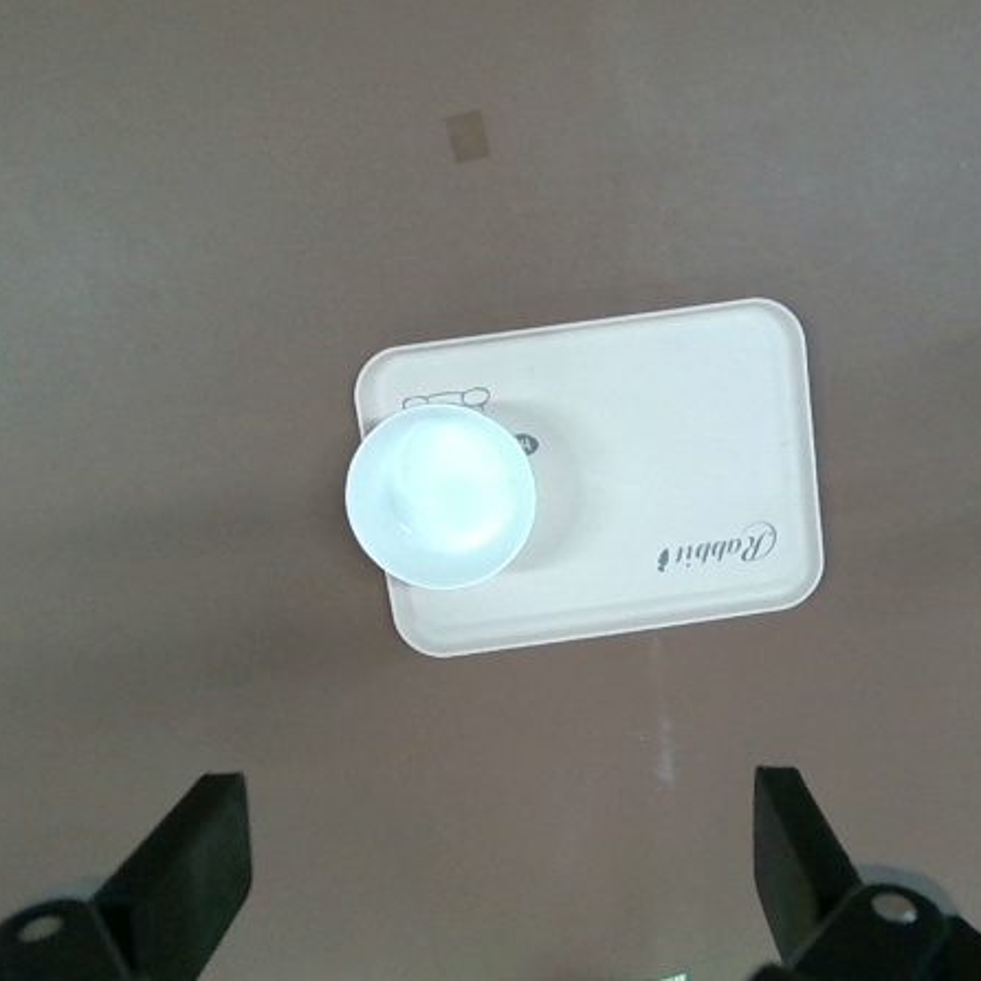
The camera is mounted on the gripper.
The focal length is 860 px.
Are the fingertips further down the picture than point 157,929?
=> no
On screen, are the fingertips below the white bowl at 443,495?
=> yes
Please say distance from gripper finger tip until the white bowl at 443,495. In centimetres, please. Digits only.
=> 42
